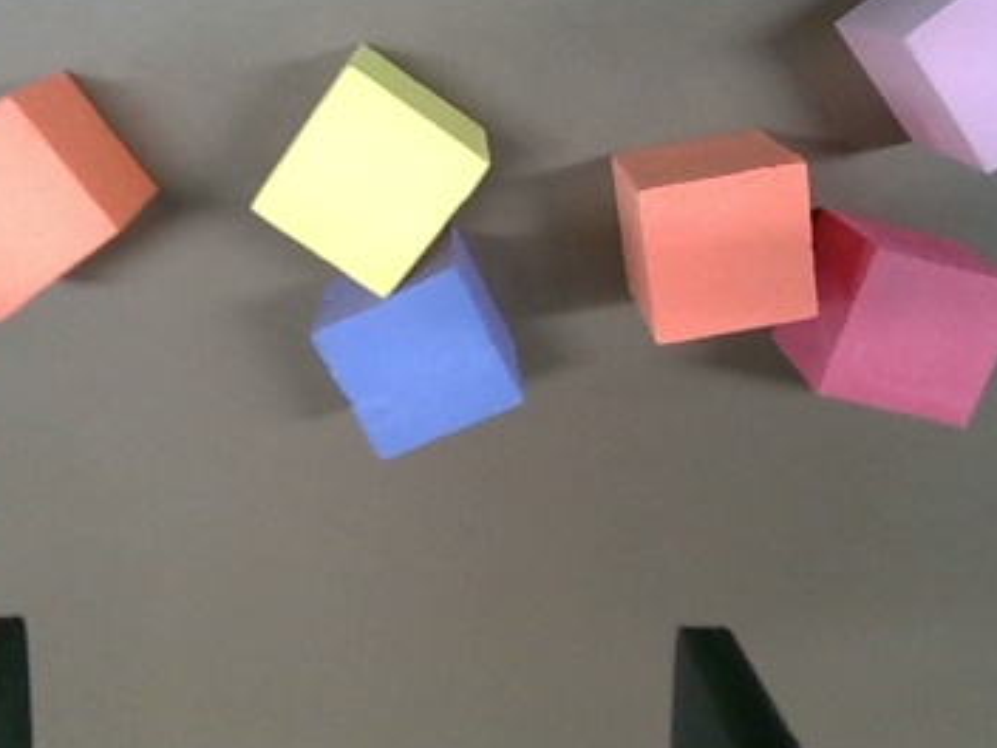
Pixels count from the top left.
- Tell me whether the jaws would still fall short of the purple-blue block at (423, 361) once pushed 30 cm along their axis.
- nope
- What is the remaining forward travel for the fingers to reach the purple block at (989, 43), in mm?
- To be level with the purple block at (989, 43), the gripper must still advance 212 mm.
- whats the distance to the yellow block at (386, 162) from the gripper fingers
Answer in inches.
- Straight-line range from the fingertips to the yellow block at (386, 162): 9.4 in.
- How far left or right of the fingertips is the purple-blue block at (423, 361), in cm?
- The left-right offset of the purple-blue block at (423, 361) with respect to the end effector is 1.0 cm to the right.
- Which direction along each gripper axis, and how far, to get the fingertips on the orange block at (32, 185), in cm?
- The hand-frame displacement from the fingertips to the orange block at (32, 185) is 12.7 cm to the left, 7.1 cm up and 22.7 cm forward.
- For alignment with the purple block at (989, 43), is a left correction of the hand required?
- nope
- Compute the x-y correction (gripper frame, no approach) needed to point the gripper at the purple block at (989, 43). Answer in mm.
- The sideways and vertical offset from the gripper's axis to the purple block at (989, 43) is 199 mm to the right and 119 mm up.
